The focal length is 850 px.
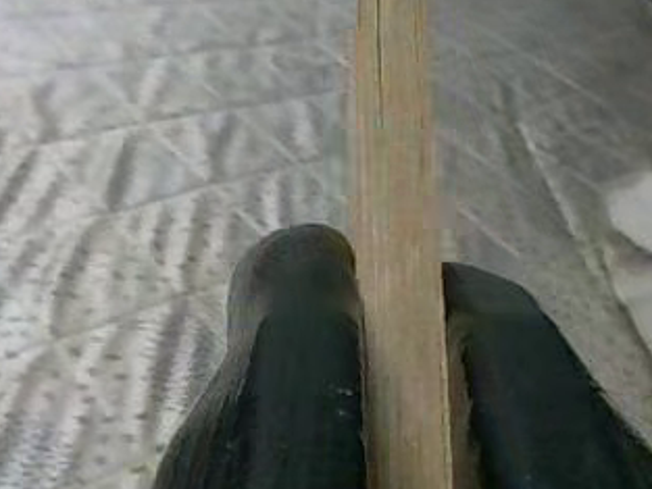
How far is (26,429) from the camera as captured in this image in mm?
457

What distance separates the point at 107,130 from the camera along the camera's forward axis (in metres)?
0.684

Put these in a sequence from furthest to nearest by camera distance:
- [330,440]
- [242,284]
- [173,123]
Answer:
[173,123], [242,284], [330,440]

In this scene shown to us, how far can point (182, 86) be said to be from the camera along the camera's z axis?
2.510ft

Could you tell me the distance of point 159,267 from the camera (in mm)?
581

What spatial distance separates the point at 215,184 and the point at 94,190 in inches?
3.74

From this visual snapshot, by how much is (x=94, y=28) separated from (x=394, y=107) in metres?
0.771

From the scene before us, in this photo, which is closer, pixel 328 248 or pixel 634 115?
pixel 328 248

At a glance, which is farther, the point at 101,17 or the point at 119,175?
the point at 101,17

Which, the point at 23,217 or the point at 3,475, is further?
the point at 23,217

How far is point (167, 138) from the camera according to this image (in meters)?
0.697

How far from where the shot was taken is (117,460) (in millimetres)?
458

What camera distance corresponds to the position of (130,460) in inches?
18.12

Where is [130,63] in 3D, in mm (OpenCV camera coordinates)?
(-180, -166, 771)

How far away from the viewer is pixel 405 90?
0.307ft

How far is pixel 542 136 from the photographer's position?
0.891 meters

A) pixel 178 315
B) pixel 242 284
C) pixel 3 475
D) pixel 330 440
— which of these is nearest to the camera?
pixel 330 440

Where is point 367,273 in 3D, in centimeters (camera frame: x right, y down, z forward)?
(0.4, 0.3, 8.2)

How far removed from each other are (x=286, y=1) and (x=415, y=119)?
3.018ft

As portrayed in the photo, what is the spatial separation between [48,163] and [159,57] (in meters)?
0.204

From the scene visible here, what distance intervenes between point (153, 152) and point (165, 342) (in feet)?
0.665

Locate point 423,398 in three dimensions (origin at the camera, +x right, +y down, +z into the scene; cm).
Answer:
(0.9, 1.4, 7.4)

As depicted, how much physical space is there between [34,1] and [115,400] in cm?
48.7
